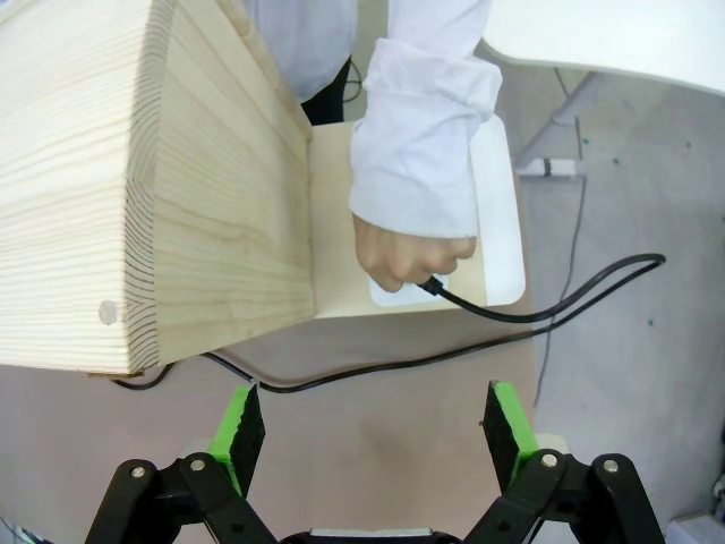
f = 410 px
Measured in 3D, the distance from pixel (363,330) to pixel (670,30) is 67.9 cm.
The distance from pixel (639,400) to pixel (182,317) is 163.9 cm.
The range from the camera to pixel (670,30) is 43.5 cm.
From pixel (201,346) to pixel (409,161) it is 17.9 cm.
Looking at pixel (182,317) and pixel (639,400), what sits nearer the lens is pixel (182,317).
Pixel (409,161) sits 26.5 cm from the camera.
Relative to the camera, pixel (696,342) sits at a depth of 124.7 cm.
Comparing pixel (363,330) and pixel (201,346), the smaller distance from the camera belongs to pixel (201,346).
